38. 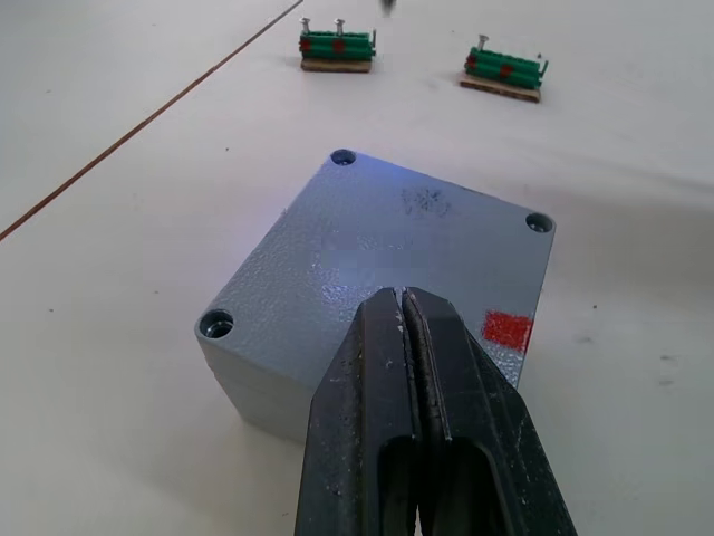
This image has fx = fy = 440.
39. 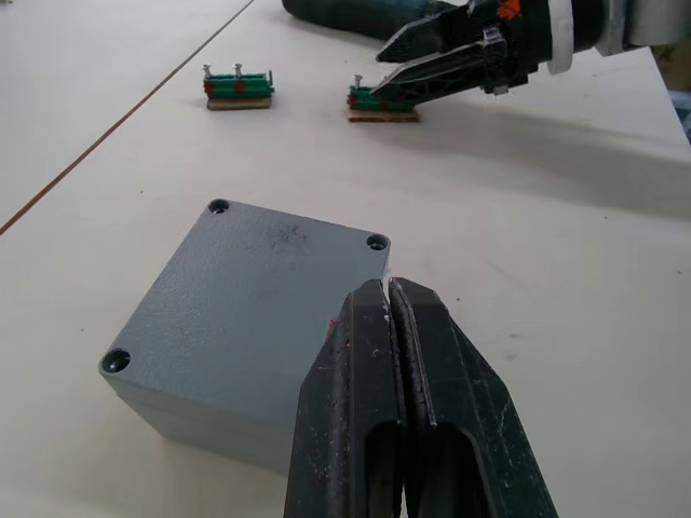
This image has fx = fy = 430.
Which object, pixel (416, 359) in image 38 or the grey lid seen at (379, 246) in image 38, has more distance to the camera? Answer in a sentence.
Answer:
The farther one is the grey lid seen at (379, 246) in image 38.
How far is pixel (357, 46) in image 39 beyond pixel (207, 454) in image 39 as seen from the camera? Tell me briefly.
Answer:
0.218 m behind.
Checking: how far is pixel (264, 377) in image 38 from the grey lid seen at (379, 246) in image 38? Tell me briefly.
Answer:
Just about 0.045 m.
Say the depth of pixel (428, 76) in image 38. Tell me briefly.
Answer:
Somewhere near 0.281 m.
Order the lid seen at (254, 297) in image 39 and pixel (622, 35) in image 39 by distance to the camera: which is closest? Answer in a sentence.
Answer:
The lid seen at (254, 297) in image 39 is the nearer one.
